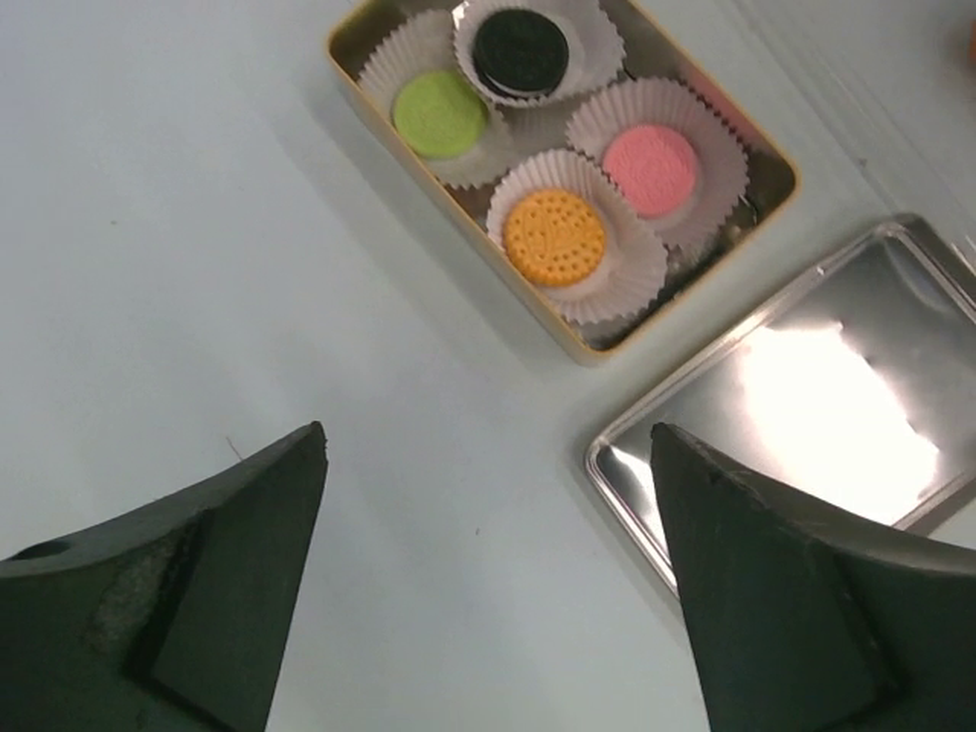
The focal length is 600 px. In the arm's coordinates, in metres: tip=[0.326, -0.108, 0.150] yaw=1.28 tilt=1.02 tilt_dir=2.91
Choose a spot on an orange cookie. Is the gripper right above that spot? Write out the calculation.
Orange cookie: at (554, 232)
Where the gripper would land: (518, 445)
Gap right in the picture ≈ 0.019 m
Gap up in the picture ≈ 0.097 m
Picture right, in the arm's axes = (cos(yaw), sin(yaw)) = (cos(1.28), sin(1.28)) = (0.287, 0.958)
Picture up, in the arm's axes = (-sin(yaw), cos(yaw)) = (-0.958, 0.287)
Move = gap right · picture right + gap up · picture up = 0.019 · (0.287, 0.958) + 0.097 · (-0.958, 0.287) = (-0.087, 0.046) m
Target = tip + move = (0.326, -0.108) + (-0.087, 0.046) = (0.239, -0.062) m
Length of the move = √((-0.087)² + 0.046²) = 0.098 m
Lined up (within 0.02 m)? 0.098 ≥ 0.02, so no
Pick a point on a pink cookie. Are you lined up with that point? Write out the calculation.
Pink cookie: at (648, 160)
Where the gripper would land: (518, 445)
Gap right in the picture ≈ 0.065 m
Gap up in the picture ≈ 0.132 m
Picture right, in the arm's axes = (cos(yaw), sin(yaw)) = (cos(1.28), sin(1.28)) = (0.287, 0.958)
Picture up, in the arm's axes = (-sin(yaw), cos(yaw)) = (-0.958, 0.287)
Move = gap right · picture right + gap up · picture up = 0.065 · (0.287, 0.958) + 0.132 · (-0.958, 0.287) = (-0.108, 0.100) m
Target = tip + move = (0.326, -0.108) + (-0.108, 0.100) = (0.218, -0.008) m
Length of the move = √((-0.108)² + 0.100²) = 0.147 m
Lined up (within 0.02 m)? 0.147 ≥ 0.02, so no
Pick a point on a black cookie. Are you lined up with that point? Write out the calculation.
Black cookie: at (520, 54)
Where the gripper would land: (518, 445)
Gap right in the picture ≈ 0.005 m
Gap up in the picture ≈ 0.184 m
Picture right, in the arm's axes = (cos(yaw), sin(yaw)) = (cos(1.28), sin(1.28)) = (0.287, 0.958)
Picture up, in the arm's axes = (-sin(yaw), cos(yaw)) = (-0.958, 0.287)
Move = gap right · picture right + gap up · picture up = 0.005 · (0.287, 0.958) + 0.184 · (-0.958, 0.287) = (-0.175, 0.058) m
Target = tip + move = (0.326, -0.108) + (-0.175, 0.058) = (0.151, -0.050) m
Length of the move = √((-0.175)² + 0.058²) = 0.184 m
Lined up (within 0.02 m)? 0.184 ≥ 0.02, so no
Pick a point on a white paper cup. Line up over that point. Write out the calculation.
White paper cup: at (418, 49)
Where the gripper would land: (518, 445)
Gap right in the picture ≈ -0.044 m
Gap up in the picture ≈ 0.191 m
Picture right, in the arm's axes = (cos(yaw), sin(yaw)) = (cos(1.28), sin(1.28)) = (0.287, 0.958)
Picture up, in the arm's axes = (-sin(yaw), cos(yaw)) = (-0.958, 0.287)
Move = gap right · picture right + gap up · picture up = -0.044 · (0.287, 0.958) + 0.191 · (-0.958, 0.287) = (-0.196, 0.013) m
Target = tip + move = (0.326, -0.108) + (-0.196, 0.013) = (0.130, -0.095) m
Length of the move = √((-0.196)² + 0.013²) = 0.196 m
Lined up before the move (within 0.02 m)? 0.196 ≥ 0.02, so no
